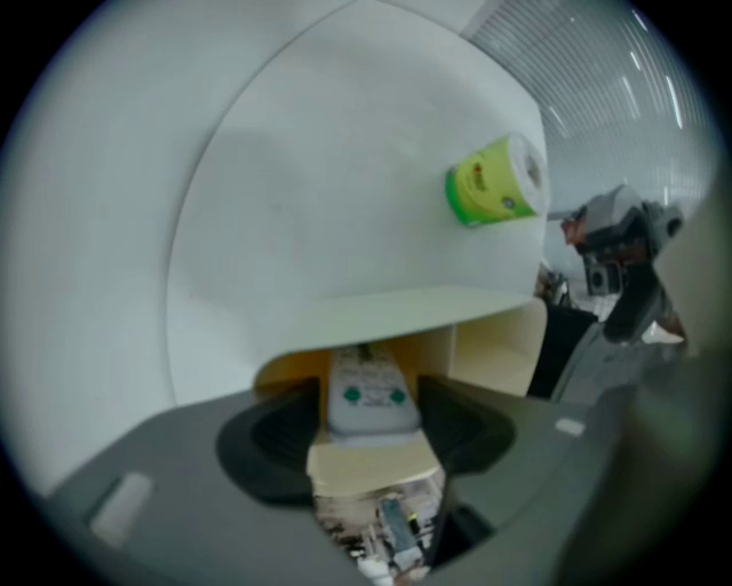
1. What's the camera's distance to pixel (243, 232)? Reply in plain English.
I'd say 158 millimetres.
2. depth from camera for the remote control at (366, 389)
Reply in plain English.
Maybe 87 millimetres.
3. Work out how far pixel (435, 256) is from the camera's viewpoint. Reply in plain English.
Looks like 214 millimetres.
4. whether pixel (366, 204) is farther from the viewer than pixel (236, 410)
Yes
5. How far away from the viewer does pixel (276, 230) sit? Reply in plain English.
That's 167 millimetres.
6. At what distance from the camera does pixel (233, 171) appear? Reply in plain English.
Close to 143 millimetres.
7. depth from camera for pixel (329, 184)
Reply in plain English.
It's 171 millimetres away.
